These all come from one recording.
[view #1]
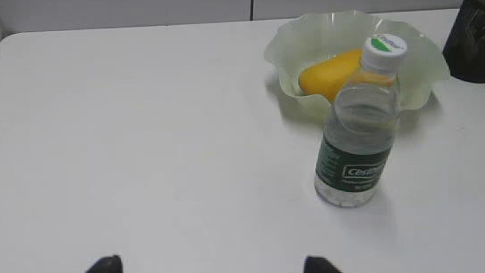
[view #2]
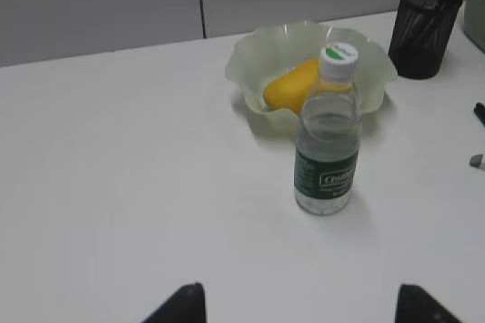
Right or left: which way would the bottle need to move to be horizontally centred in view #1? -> Left
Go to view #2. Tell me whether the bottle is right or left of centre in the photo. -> Right
